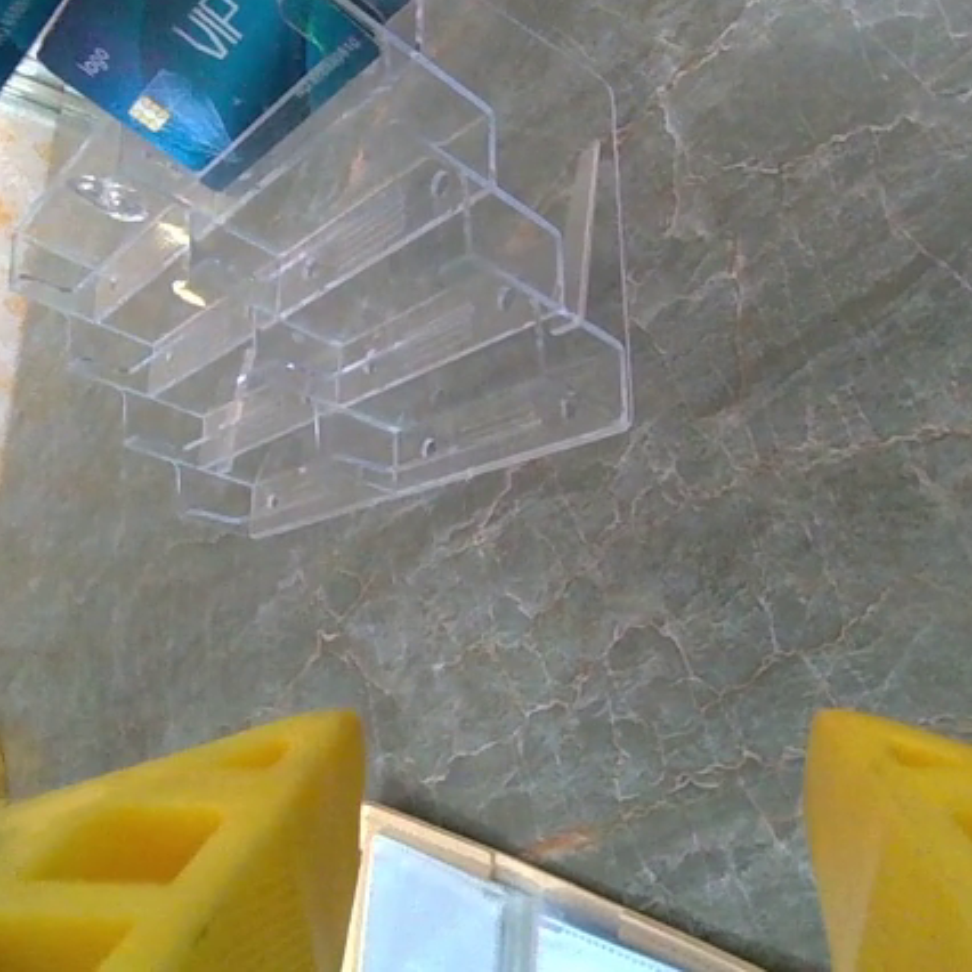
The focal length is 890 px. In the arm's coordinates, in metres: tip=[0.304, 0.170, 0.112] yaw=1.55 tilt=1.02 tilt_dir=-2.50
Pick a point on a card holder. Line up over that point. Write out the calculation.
Card holder: at (416, 284)
Where the gripper would land: (965, 721)
Offset right in the picture ≈ -0.139 m
Offset up in the picture ≈ 0.121 m
Picture right, in the arm's axes = (cos(yaw), sin(yaw)) = (cos(1.55), sin(1.55)) = (0.021, 1.000)
Picture up, in the arm's axes = (-sin(yaw), cos(yaw)) = (-1.000, 0.021)
Move = offset right × picture right + offset up × picture up = -0.139 × (0.021, 1.000) + 0.121 × (-1.000, 0.021) = (-0.124, -0.136) m
Goal = tip + move = (0.304, 0.170) + (-0.124, -0.136) = (0.180, 0.034) m
Distance to move = √((-0.124)² + (-0.136)²) = 0.184 m
Already lined up (within 0.02 m)? 0.184 ≥ 0.02, so no
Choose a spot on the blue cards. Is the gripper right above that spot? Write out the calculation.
Blue cards: at (213, 17)
Where the gripper would land: (965, 721)
Offset right in the picture ≈ -0.114 m
Offset up in the picture ≈ 0.157 m
Picture right, in the arm's axes = (cos(yaw), sin(yaw)) = (cos(1.55), sin(1.55)) = (0.021, 1.000)
Picture up, in the arm's axes = (-sin(yaw), cos(yaw)) = (-1.000, 0.021)
Move = offset right × picture right + offset up × picture up = -0.114 × (0.021, 1.000) + 0.157 × (-1.000, 0.021) = (-0.159, -0.111) m
Goal = tip + move = (0.304, 0.170) + (-0.159, -0.111) = (0.145, 0.059) m
Distance to move = √((-0.159)² + (-0.111)²) = 0.194 m
Lined up (within 0.02 m)? 0.194 ≥ 0.02, so no
